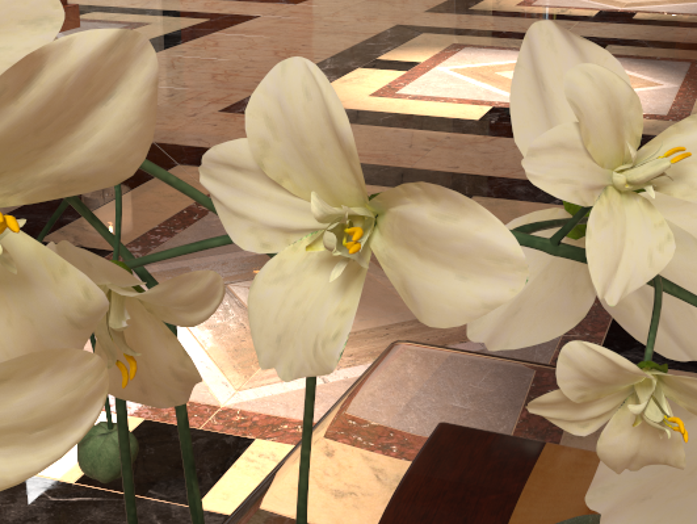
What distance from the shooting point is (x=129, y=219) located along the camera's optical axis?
3453 millimetres

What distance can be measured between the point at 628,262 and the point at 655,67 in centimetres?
546

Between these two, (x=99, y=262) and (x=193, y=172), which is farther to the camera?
(x=193, y=172)

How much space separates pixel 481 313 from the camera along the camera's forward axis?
0.29m

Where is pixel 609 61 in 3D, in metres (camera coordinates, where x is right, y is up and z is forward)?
(0.11, 0.08, 0.48)

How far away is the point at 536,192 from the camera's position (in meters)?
3.67

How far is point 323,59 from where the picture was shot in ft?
18.7

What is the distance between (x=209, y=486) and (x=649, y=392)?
1823 mm

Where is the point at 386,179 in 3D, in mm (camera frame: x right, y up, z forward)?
(126, 272, 3816)

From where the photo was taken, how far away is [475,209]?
29 centimetres

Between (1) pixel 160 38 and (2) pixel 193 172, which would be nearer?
(2) pixel 193 172

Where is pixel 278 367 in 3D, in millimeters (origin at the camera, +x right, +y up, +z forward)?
(-20, -31, 348)

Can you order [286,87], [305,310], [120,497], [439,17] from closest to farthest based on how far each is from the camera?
1. [286,87]
2. [305,310]
3. [120,497]
4. [439,17]

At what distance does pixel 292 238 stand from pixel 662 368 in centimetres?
12

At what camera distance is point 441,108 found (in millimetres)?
4744

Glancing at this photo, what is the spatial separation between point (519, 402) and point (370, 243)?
1.03m

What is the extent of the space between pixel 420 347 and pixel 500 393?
15 cm

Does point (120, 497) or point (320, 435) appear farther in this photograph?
point (120, 497)

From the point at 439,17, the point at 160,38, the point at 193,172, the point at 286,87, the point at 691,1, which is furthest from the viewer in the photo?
the point at 691,1

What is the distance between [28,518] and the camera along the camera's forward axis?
2.02 meters

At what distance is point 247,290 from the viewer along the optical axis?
2936mm

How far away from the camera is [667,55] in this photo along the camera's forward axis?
5.80m

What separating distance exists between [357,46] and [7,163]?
5.87 metres
